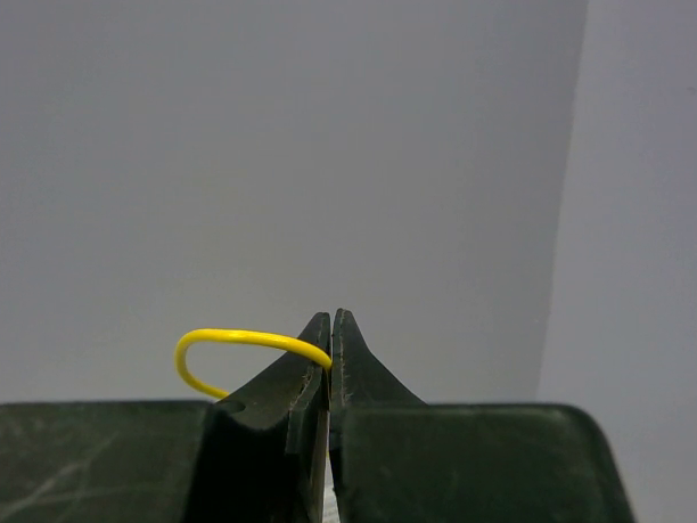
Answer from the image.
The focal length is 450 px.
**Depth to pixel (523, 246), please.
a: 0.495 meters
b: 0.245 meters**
a: 0.495 meters

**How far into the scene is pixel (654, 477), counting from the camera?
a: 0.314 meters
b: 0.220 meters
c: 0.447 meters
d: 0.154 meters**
c: 0.447 meters

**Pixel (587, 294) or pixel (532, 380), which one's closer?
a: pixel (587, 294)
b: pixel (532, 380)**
a: pixel (587, 294)

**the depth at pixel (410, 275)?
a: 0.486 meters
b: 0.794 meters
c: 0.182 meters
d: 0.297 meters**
a: 0.486 meters

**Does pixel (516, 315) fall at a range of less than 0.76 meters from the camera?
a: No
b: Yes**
b: Yes

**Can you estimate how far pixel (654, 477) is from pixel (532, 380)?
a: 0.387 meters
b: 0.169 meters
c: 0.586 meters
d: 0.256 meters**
b: 0.169 meters

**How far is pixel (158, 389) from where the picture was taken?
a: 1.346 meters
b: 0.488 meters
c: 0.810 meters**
b: 0.488 meters

